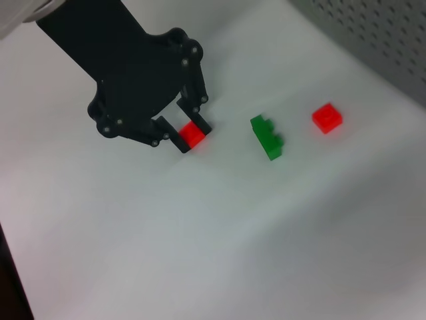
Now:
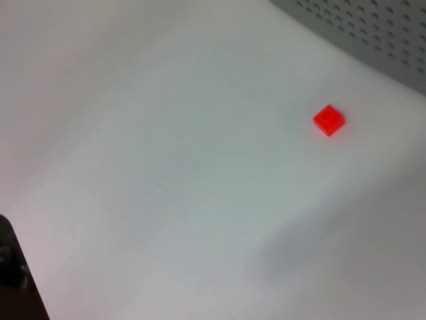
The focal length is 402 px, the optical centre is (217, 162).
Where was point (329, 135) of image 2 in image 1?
[325, 132]
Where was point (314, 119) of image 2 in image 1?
[313, 115]
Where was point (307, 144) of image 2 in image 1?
[303, 139]
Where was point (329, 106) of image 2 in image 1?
[328, 104]
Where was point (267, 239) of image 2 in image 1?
[257, 227]
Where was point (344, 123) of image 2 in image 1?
[341, 122]
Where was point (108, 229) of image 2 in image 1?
[93, 202]
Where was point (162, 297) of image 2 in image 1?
[145, 275]
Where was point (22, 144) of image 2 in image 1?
[6, 107]
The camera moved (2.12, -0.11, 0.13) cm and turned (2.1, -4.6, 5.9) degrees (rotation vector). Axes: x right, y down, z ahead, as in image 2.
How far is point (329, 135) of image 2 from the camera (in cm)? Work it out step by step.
Match in image 1: (325, 132)
Lens distortion: small
With the camera's turn undone = (325, 132) rotated by (-2.1, 4.6, -5.9) degrees = (357, 133)
Disparity in x = 357 - 329 = 28 px
Pixels from centre = 357 - 217 = 140 px
Depth = (focal length * move right - pixels from centre * move ahead) / disparity = (402 * 2.12 - 140 * 0.13) / 28 = (852.24 - 18.2) / 28 = 834.04 / 28 = 29.8 cm
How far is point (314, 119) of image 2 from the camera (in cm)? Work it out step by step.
Match in image 1: (313, 115)
Lens distortion: small
With the camera's turn undone = (313, 115) rotated by (-2.1, 4.6, -5.9) degrees = (343, 118)
Disparity in x = 343 - 314 = 29 px
Pixels from centre = 343 - 217 = 126 px
Depth = (focal length * move right - pixels from centre * move ahead) / disparity = (402 * 2.12 - 126 * 0.13) / 29 = (852.24 - 16.38) / 29 = 835.86 / 29 = 28.8 cm
